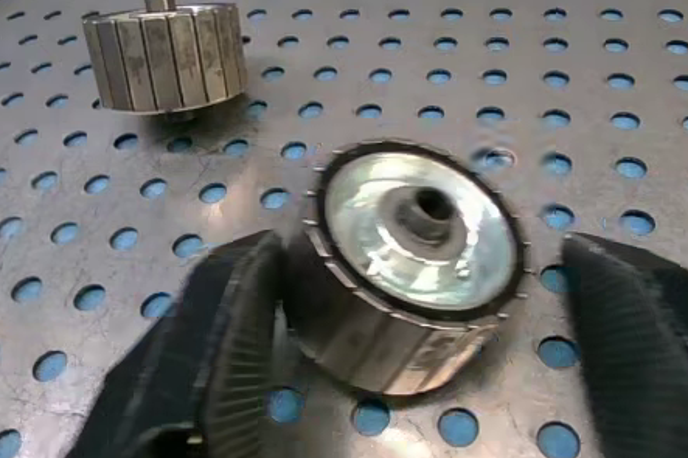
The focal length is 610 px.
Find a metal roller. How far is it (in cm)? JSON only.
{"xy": [407, 253], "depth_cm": 9.4}
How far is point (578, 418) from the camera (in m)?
0.096
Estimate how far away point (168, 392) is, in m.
0.064
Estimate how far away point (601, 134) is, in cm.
13.9
